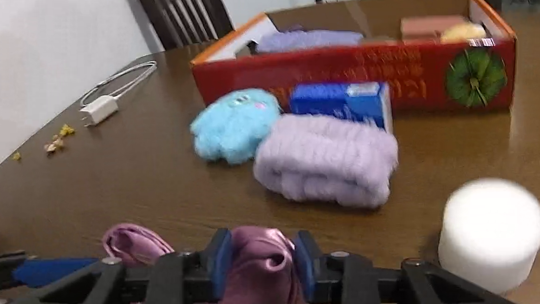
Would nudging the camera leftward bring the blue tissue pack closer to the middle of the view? no
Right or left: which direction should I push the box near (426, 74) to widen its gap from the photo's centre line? right
